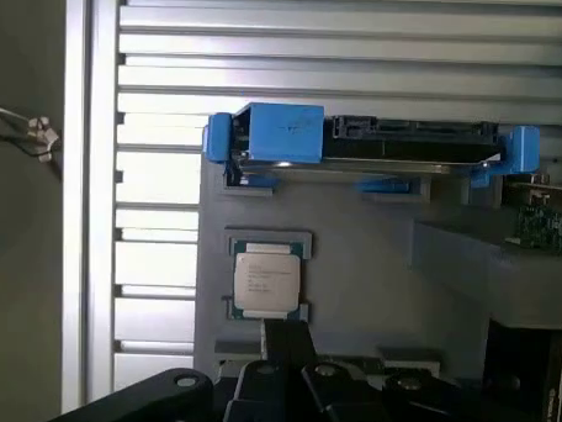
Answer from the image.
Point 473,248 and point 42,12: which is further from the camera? point 42,12
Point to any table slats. 344,20
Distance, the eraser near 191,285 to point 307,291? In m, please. eraser not visible
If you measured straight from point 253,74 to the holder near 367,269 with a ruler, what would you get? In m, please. 0.153 metres
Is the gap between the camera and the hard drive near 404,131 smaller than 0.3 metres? yes
